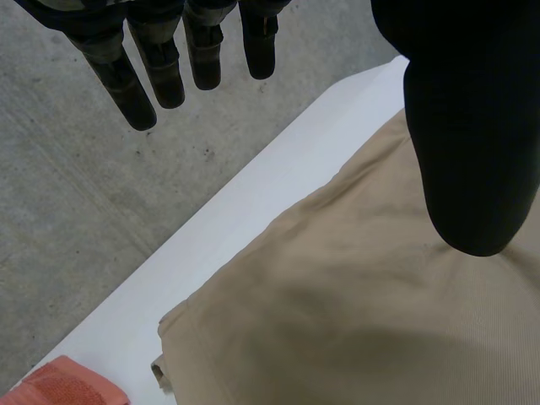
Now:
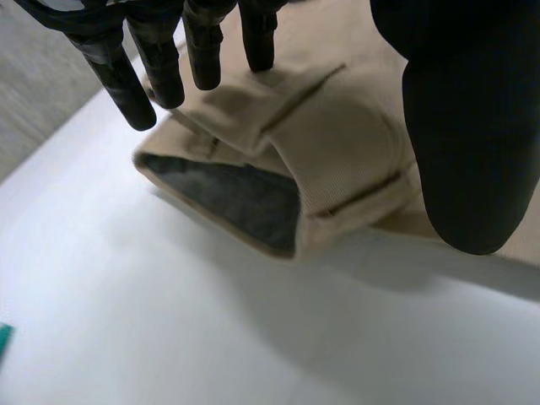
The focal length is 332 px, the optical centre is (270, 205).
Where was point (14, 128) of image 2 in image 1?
[130, 244]
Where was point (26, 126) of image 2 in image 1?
[139, 242]
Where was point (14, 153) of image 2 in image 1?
[127, 265]
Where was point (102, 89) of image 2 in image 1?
[199, 210]
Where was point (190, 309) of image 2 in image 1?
out of view
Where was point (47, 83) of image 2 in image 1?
[159, 207]
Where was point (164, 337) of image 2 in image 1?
out of view
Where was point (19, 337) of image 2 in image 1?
out of view
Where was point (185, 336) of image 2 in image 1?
out of view
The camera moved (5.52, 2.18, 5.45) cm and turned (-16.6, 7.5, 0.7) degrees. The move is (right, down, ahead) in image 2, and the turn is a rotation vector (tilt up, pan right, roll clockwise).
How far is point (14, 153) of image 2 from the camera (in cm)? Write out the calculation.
Match in image 1: (127, 265)
Lens distortion: small
Without the rotation = (127, 265) rotated by (16.6, -7.5, -0.7) degrees = (74, 171)
Disparity in x = 74 − 14 = 60 px
Pixels from centre = 74 − 270 = -196 px
Depth = (focal length × move right − pixels from centre × move ahead) ÷ disparity = (332 × 5.52 − (-196) × 5.45) ÷ 60 = (1832.64 − (-1068.2)) ÷ 60 = 2900.84 ÷ 60 = 48.3 cm
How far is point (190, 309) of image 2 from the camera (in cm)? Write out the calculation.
Match in image 1: out of view, so can't triangulate
Depth ≈ 26.8 cm
